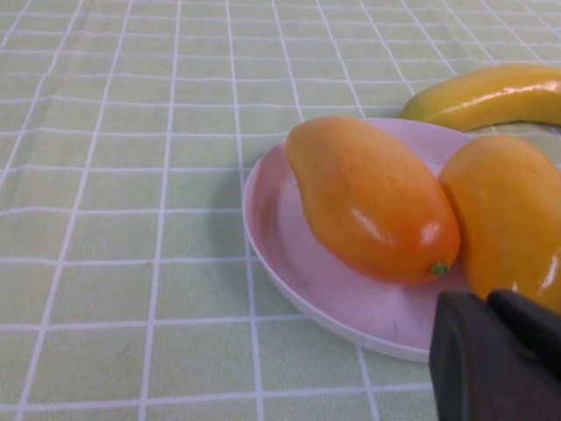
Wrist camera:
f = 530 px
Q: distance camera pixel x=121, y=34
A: Depth: 48.5 cm.
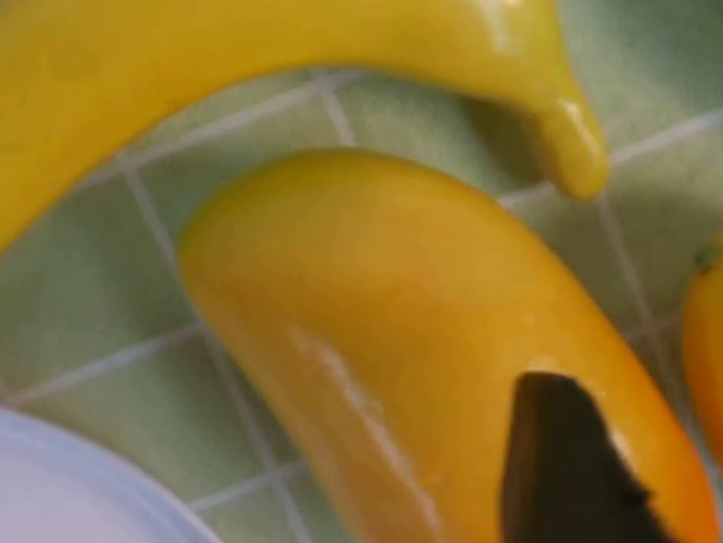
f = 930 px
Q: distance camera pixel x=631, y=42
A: Depth: 21.0 cm.
